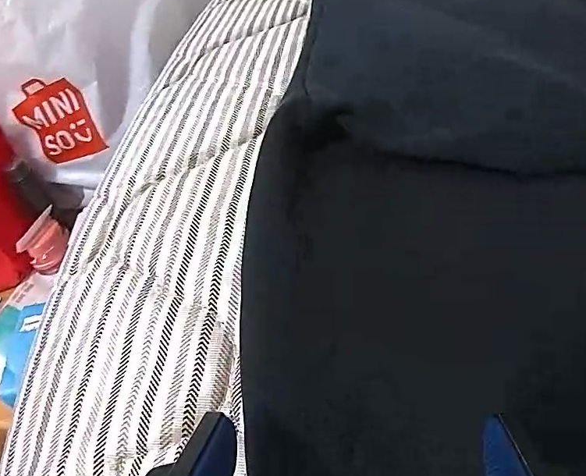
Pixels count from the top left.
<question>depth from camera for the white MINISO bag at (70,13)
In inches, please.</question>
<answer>13.9 in</answer>
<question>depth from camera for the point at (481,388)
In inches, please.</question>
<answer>5.0 in</answer>
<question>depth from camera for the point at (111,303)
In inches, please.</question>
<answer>7.4 in</answer>
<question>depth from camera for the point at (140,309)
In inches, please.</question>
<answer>7.1 in</answer>
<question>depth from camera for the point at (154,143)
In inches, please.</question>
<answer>10.3 in</answer>
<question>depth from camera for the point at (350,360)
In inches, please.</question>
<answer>5.4 in</answer>
